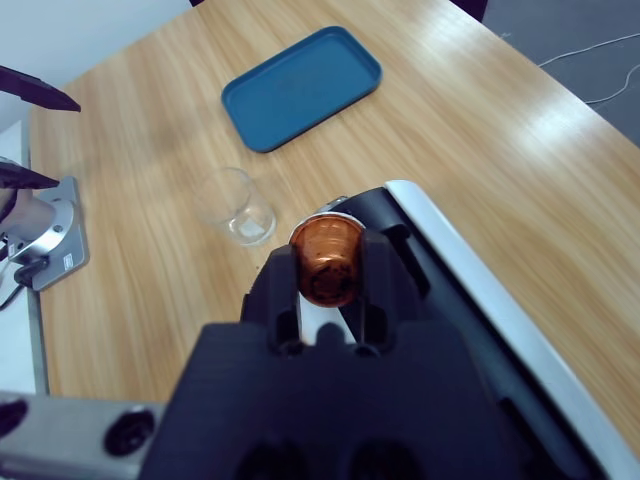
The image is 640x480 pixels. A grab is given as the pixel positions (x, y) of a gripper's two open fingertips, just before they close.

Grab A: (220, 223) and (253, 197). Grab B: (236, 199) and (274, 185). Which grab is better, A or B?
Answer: B

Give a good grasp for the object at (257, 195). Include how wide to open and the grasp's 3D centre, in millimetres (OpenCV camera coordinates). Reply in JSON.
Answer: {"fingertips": [[213, 232], [261, 188]], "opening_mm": 90, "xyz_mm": [-127, -61, 415]}

